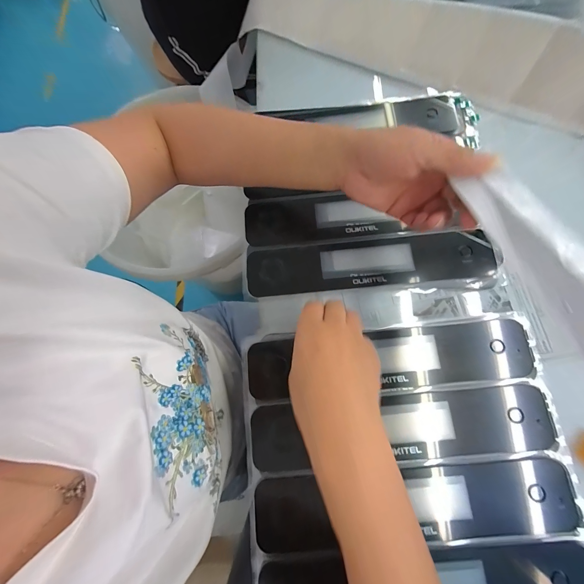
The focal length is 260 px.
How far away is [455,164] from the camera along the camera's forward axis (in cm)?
20.9

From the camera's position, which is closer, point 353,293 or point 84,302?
point 84,302

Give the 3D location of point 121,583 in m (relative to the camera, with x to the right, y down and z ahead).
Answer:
(-0.102, 0.175, 0.155)

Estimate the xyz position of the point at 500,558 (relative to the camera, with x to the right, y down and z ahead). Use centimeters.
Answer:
(20.0, 25.5, 24.8)

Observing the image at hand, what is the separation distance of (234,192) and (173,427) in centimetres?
71.2

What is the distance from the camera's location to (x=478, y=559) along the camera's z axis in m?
0.25

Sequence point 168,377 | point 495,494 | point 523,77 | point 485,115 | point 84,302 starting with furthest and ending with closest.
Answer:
point 485,115 > point 523,77 > point 495,494 > point 168,377 > point 84,302

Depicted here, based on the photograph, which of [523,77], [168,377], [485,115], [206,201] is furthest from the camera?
[206,201]

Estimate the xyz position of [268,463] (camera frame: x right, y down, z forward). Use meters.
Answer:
(-0.025, 0.184, 0.278)

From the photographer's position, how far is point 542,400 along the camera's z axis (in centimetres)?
27.7

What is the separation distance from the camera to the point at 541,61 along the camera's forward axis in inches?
13.58

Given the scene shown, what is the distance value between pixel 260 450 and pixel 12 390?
0.22m

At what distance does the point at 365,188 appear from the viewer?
253 mm

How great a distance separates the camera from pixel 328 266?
1.120 feet

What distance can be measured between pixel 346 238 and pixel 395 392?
19.8cm

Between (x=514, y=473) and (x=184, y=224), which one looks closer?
(x=514, y=473)

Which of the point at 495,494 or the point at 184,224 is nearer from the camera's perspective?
the point at 495,494

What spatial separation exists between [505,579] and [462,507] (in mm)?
66

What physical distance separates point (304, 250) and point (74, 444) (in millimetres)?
283

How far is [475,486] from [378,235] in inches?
11.55

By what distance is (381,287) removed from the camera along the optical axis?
13.03 inches

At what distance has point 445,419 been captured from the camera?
0.28 meters

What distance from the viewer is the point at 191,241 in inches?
31.07
